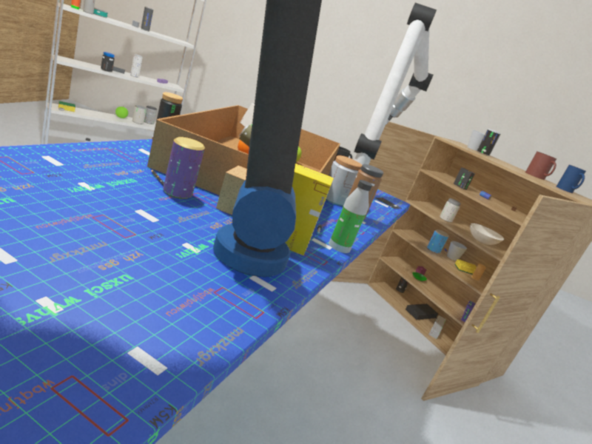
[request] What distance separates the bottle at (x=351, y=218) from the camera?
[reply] 93.3 centimeters
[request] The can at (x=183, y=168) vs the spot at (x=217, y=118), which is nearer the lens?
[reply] the can at (x=183, y=168)
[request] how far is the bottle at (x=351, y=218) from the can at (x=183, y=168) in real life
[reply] 37.5 centimeters
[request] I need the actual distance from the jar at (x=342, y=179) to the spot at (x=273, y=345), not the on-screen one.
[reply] 84.2 centimeters
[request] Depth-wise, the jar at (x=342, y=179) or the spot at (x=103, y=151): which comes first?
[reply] the spot at (x=103, y=151)
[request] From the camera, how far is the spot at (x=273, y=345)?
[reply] 174.6 centimeters
